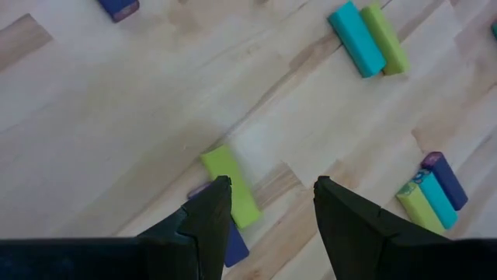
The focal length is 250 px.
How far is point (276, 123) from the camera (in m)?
0.245
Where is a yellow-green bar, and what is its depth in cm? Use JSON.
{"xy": [411, 197], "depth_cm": 28.4}
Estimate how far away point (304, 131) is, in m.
0.254
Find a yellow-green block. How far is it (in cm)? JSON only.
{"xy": [218, 159], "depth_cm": 21.8}
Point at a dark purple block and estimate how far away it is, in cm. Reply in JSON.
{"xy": [436, 163], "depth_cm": 29.0}
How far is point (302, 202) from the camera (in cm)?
25.9
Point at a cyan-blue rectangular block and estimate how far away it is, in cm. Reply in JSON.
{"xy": [345, 20], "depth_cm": 24.4}
